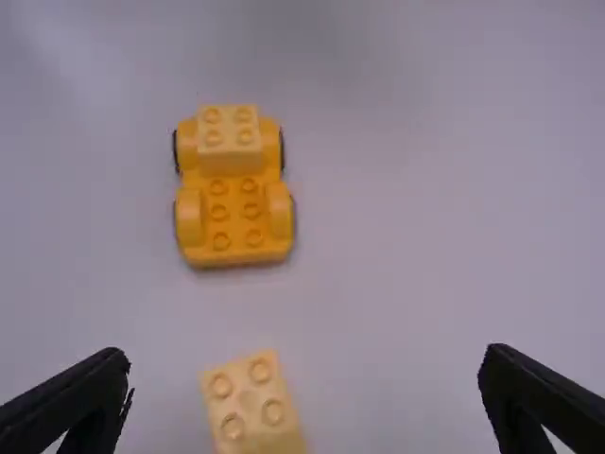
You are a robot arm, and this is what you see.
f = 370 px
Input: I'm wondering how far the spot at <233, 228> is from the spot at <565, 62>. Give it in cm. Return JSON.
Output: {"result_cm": 36.4}
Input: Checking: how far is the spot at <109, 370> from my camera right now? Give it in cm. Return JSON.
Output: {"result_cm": 8.6}
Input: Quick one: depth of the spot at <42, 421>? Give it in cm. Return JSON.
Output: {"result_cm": 6.5}
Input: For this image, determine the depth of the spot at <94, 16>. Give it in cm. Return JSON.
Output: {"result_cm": 29.4}
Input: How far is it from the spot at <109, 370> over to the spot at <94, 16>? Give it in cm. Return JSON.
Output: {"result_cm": 31.6}
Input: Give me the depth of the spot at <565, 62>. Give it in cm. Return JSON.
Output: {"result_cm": 34.8}
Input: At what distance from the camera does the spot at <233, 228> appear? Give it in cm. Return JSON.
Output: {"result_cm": 18.5}
